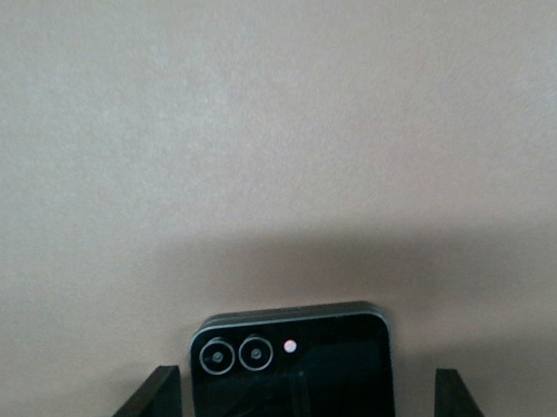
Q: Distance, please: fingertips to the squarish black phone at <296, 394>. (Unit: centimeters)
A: 1.6 centimeters
